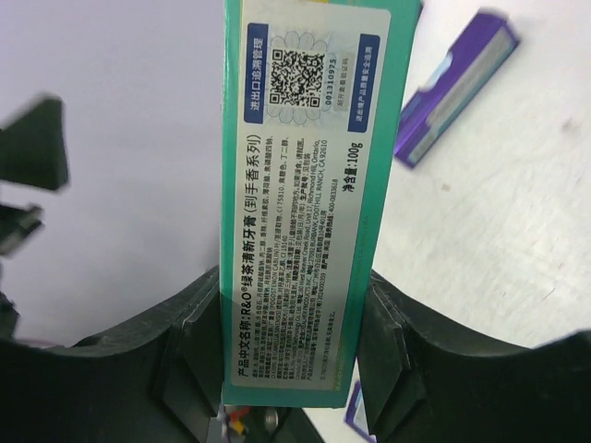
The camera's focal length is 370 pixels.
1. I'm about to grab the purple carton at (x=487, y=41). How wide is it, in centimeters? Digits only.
5.3
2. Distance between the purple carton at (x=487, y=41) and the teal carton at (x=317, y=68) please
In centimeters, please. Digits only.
39.5
